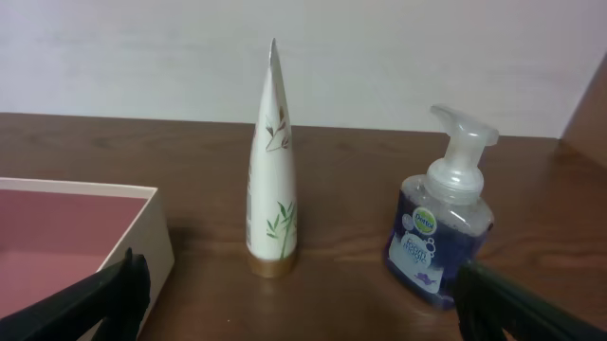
For the next grasp on the soap bottle at (443, 222), shift left or shift right?
=> right
What is the forward (approach-axis) distance from the jaw tips to the soap bottle at (443, 222)? Answer in meters. Round it.
=> ~0.13 m
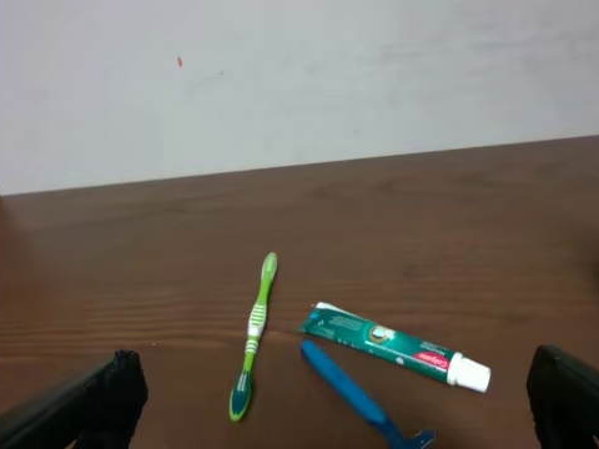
For the next grasp on the toothbrush at (241, 392), shift left or shift right?
=> left
What is the forward (approach-axis) distance from the jaw tips to the teal toothpaste tube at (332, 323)? Answer in meters. Round it.
=> ~0.18 m
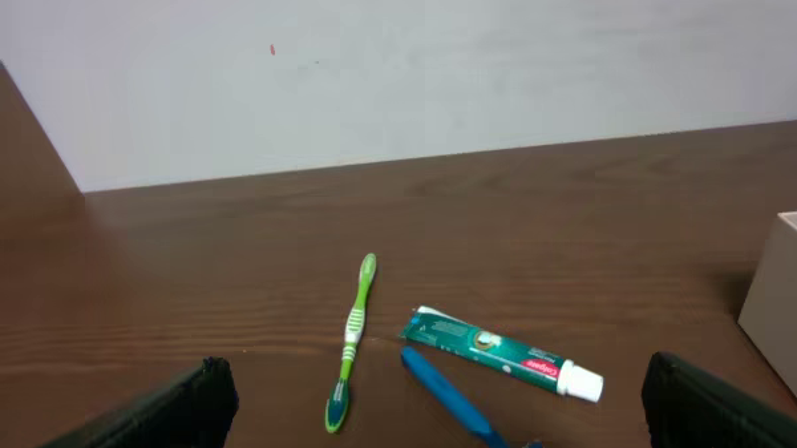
For the next grasp on the toothbrush at (338, 402), shift left or shift right?
=> left
What is the forward (approach-axis) distance from the jaw tips to the teal toothpaste tube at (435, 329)? Answer in meters. Round it.
=> ~0.18 m
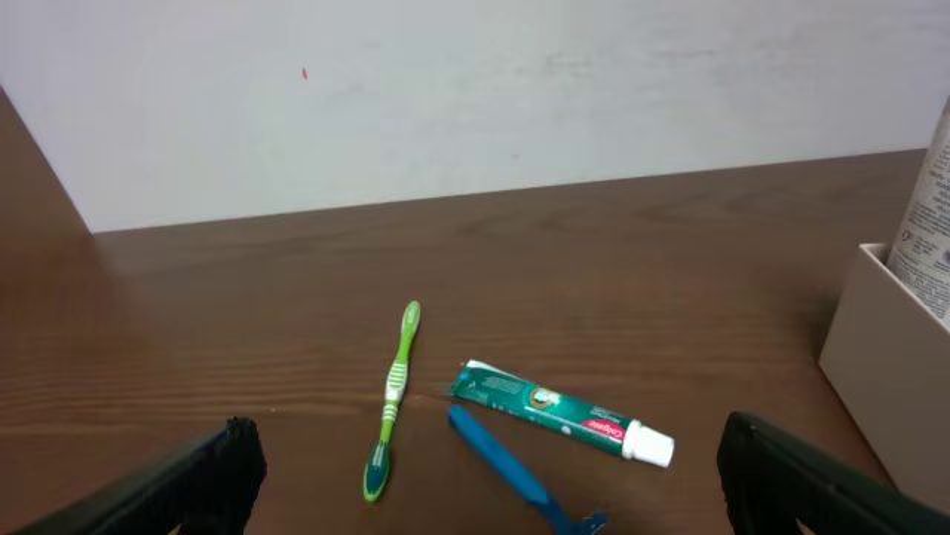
For the next grasp on the toothbrush at (377, 465), shift left or shift right?
=> left
What is the forward (approach-axis) distance from the jaw tips to the blue razor? Answer in meters. Round it.
=> ~0.14 m
